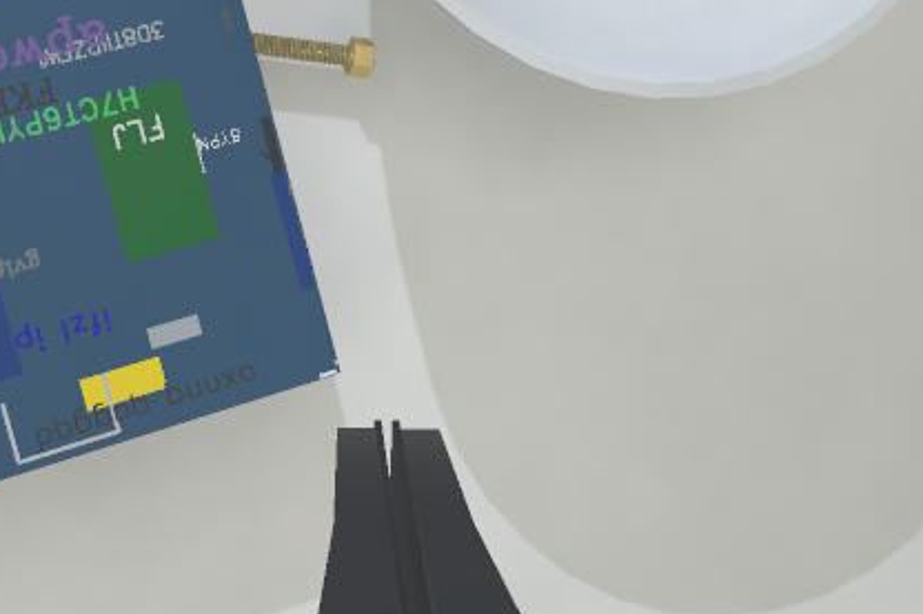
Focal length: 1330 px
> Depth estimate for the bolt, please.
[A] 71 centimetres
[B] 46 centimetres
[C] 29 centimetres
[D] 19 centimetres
C
